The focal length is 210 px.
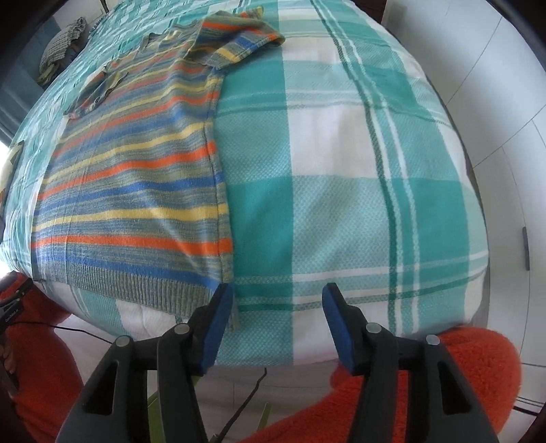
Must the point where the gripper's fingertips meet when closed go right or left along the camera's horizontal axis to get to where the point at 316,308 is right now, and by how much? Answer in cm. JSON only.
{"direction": "right", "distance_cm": 2.8}

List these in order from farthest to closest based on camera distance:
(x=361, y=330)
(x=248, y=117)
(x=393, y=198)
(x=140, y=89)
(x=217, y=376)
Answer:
(x=217, y=376), (x=140, y=89), (x=248, y=117), (x=393, y=198), (x=361, y=330)

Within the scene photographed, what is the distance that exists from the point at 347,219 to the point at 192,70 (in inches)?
10.58

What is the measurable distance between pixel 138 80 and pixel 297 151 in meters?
0.293

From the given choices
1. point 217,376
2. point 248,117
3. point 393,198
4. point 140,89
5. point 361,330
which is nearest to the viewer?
point 361,330

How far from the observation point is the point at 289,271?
0.145 metres

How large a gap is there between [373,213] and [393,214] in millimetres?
18

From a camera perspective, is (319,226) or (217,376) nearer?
(319,226)

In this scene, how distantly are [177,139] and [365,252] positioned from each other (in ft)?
0.624

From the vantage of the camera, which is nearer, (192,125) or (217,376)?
(192,125)

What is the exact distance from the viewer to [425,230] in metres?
0.138

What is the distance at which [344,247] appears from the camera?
0.143 metres

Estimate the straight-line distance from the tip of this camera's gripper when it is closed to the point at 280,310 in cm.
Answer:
2.3

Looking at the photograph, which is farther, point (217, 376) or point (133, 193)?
point (217, 376)

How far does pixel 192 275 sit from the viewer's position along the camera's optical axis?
0.491 feet

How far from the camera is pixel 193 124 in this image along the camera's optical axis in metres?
0.173

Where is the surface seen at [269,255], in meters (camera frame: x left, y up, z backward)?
(0.005, -0.015, -0.147)

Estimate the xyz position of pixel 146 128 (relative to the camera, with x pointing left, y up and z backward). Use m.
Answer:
(0.143, 0.116, -0.179)

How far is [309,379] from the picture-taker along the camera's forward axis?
529 mm

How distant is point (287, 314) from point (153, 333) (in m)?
0.133

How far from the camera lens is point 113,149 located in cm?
17.6

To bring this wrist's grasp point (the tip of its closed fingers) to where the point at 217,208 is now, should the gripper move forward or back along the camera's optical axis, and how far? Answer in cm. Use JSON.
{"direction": "forward", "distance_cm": 2.6}

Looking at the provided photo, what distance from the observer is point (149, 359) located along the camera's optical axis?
0.061 meters

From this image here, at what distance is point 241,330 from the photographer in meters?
0.148

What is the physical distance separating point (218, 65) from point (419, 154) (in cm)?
24.5

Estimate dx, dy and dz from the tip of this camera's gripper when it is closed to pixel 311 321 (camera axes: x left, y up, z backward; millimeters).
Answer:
(-24, -27, -11)

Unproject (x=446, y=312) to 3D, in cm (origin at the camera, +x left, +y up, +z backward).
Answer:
(-14.6, -6.8, -12.5)
